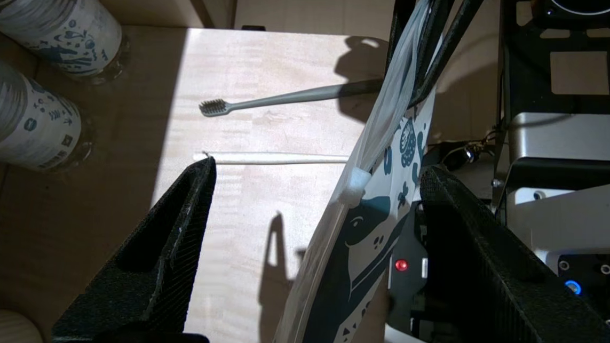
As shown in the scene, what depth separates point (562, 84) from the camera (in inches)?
15.96

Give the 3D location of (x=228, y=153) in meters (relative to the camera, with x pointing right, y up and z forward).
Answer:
(-0.067, 0.015, 0.301)

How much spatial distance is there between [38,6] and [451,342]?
82.6 centimetres

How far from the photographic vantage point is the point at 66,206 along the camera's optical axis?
12.00 inches

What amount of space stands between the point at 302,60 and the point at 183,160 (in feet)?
0.466

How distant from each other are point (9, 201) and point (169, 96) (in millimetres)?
178

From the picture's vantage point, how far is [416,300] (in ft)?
2.472

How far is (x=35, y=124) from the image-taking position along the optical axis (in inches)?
9.81

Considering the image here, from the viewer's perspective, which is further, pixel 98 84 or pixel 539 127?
pixel 539 127

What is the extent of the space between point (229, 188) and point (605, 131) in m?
0.395

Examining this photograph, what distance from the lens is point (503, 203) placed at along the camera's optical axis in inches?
15.86

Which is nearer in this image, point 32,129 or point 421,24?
point 421,24

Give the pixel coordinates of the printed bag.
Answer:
(375, 227)

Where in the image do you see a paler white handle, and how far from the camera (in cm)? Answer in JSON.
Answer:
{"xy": [269, 157], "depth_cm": 30.0}

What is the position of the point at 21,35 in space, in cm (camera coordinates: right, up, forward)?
(-21.0, 10.1, 25.0)

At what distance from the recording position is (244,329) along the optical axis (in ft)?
0.889

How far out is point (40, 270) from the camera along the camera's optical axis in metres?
0.292

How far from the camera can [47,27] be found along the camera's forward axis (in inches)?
9.91

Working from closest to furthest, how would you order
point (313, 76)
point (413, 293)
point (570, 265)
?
point (313, 76) < point (570, 265) < point (413, 293)
